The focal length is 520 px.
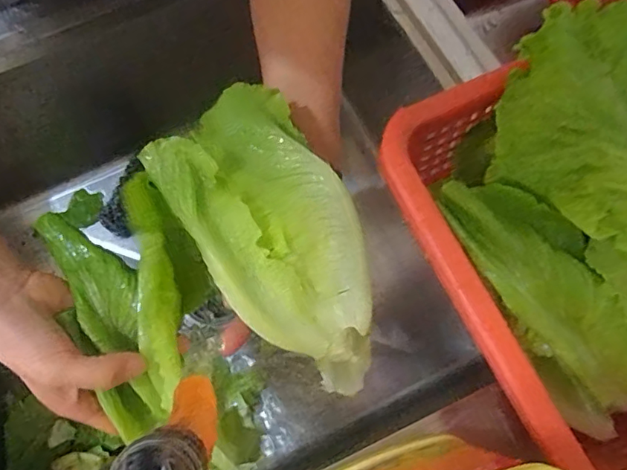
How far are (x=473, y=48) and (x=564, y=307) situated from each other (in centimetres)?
26.2

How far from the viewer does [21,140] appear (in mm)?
534

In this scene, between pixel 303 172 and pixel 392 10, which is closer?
pixel 303 172

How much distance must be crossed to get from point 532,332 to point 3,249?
1.099 feet

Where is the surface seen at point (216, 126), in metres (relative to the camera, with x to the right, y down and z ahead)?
(-0.066, -0.074, 0.350)

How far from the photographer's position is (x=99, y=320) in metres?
0.339

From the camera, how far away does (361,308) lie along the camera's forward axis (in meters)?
0.330

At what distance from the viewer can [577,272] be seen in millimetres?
292

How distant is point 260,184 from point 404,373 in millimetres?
329

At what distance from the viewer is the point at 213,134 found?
348 millimetres

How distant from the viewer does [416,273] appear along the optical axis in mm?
615

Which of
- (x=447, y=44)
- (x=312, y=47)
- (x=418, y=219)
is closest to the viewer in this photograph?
(x=418, y=219)

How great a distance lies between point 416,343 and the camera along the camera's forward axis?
1.931 ft

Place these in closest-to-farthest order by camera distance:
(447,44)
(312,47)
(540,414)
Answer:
(540,414) < (312,47) < (447,44)

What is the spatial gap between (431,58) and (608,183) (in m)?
0.219

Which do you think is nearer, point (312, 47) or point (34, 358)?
point (34, 358)

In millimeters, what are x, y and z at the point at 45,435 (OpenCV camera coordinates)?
(-258, 193, 486)

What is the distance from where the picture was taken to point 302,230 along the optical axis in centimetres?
32.7

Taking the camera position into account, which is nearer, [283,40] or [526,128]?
[526,128]

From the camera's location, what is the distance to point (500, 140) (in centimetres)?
32.3

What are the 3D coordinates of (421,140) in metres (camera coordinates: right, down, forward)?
(0.072, -0.063, 0.356)

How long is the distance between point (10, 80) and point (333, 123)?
12.04 inches

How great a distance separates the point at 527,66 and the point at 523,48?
0.019 m
